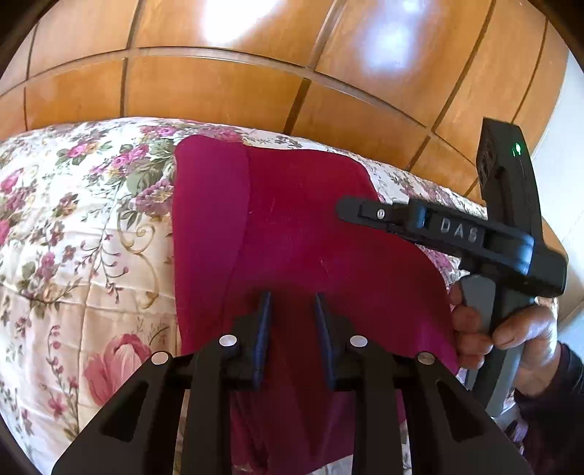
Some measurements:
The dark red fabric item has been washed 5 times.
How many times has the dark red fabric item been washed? 5 times
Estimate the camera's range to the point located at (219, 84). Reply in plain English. Roughly 0.349 meters from the viewpoint.
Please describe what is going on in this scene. A dark red piece of fabric is spread over a surface covered with floral-patterned cloth, with shiny brown panels behind it. A black gripper reaches in from the bottom over the red fabric. On the right, a hand holds a black device.
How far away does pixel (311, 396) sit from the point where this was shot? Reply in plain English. Depth: 0.095 meters.
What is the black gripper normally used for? It is used for grasping, holding and moving objects.
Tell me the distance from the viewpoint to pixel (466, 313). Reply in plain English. About 0.123 meters.
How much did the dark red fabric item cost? The photo doesn't show a price, so I can't tell what it cost.
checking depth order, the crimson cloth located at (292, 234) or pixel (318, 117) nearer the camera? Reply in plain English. The crimson cloth located at (292, 234) is closer.
